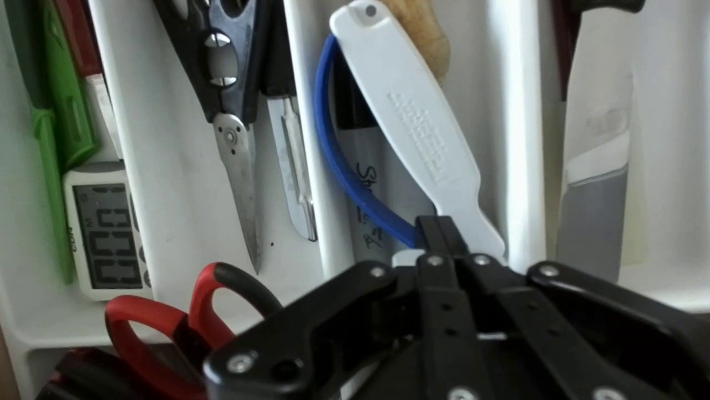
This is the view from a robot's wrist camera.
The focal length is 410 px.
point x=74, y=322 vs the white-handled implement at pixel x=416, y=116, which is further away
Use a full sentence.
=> Given point x=74, y=322 and the white-handled implement at pixel x=416, y=116, the farther one from the lens is point x=74, y=322.
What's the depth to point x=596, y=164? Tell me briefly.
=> Looking through the camera, point x=596, y=164 is about 7.1 in away.
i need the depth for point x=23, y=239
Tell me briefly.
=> The camera sees point x=23, y=239 at a depth of 9.2 in.
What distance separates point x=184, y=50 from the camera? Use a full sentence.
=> The estimated depth of point x=184, y=50 from the camera is 8.4 in.
